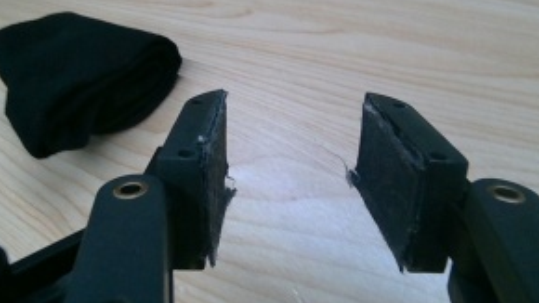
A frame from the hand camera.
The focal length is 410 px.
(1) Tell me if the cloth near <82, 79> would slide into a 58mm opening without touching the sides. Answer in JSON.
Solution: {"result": false}
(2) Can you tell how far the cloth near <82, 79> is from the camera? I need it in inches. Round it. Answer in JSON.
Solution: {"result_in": 8}
